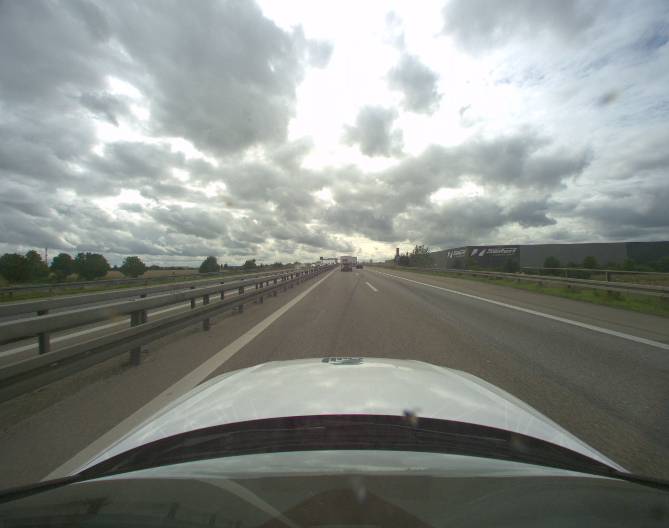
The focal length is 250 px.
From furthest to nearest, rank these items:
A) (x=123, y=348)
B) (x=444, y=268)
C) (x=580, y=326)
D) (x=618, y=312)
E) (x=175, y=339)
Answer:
(x=444, y=268) → (x=618, y=312) → (x=580, y=326) → (x=175, y=339) → (x=123, y=348)

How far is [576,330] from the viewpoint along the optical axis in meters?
5.36

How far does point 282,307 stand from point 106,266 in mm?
100152

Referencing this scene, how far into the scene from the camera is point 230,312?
778 centimetres

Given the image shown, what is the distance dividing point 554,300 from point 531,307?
2.32m

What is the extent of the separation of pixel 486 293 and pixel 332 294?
282 inches

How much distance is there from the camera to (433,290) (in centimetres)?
1334

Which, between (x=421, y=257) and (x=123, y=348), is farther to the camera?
(x=421, y=257)

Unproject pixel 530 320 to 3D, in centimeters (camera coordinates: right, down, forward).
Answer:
(477, 144, 624)

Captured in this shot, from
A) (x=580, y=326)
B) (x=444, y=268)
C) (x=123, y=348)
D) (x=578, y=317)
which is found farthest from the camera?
(x=444, y=268)

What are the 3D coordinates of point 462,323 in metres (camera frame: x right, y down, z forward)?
(2.98, 1.45, 6.03)

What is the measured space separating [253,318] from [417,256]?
190 ft

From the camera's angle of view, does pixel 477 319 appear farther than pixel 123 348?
Yes

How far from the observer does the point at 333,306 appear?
8.80 metres

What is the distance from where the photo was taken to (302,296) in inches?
453

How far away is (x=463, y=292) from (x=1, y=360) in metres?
14.2

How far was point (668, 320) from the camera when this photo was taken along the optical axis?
20.4ft

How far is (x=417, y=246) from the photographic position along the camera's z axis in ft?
200

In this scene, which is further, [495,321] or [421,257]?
[421,257]

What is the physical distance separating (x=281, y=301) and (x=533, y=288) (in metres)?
12.9

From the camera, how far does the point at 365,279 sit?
75.4ft

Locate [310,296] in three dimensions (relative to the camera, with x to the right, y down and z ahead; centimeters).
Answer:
(-130, 155, 1144)

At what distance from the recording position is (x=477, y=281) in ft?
59.4
